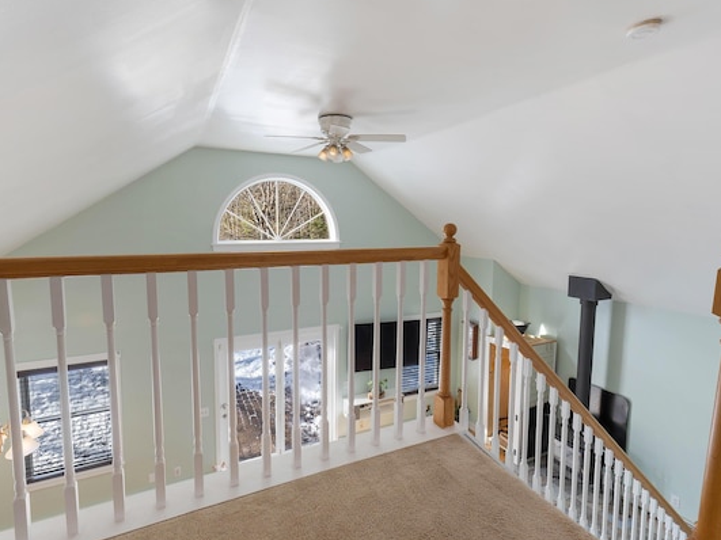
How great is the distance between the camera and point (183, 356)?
490 centimetres

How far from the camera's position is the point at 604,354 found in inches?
228

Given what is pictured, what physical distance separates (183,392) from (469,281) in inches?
166

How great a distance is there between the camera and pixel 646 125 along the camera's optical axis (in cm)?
293

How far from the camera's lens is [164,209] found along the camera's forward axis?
15.9 ft

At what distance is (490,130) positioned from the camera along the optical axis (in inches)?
148

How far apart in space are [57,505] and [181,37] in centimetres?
502

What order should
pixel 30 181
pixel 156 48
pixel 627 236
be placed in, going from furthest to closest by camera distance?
pixel 627 236 > pixel 30 181 > pixel 156 48

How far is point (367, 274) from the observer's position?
6.15 metres

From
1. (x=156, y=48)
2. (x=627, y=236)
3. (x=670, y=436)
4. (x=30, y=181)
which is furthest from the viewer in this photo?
(x=670, y=436)

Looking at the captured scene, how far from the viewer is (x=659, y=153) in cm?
309

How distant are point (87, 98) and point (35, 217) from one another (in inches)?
90.2

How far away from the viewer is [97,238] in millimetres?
4530

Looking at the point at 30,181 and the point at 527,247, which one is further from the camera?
the point at 527,247

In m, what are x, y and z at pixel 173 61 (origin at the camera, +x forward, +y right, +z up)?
(2.05, -0.95, 1.05)

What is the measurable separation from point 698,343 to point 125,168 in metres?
6.30

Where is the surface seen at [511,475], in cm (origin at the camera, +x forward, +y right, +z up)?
(170, 60, -82)

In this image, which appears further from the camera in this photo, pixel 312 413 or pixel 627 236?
pixel 312 413

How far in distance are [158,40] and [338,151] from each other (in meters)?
1.95

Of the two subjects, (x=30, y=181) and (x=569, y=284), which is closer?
(x=30, y=181)

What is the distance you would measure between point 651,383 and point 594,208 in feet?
8.86

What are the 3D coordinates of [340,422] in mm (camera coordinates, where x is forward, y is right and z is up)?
(5942, -303, -2173)

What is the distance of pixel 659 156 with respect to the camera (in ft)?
10.2
